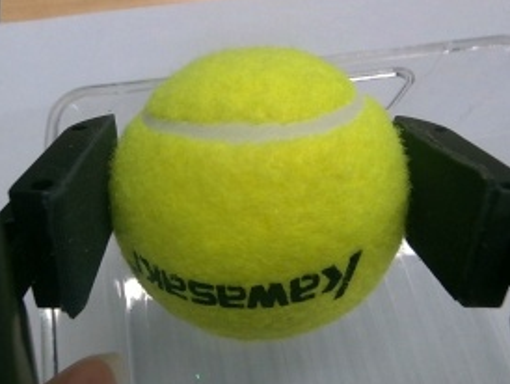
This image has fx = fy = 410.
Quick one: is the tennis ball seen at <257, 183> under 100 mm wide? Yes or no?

yes

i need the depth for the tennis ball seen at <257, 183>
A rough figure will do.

0.08 m.

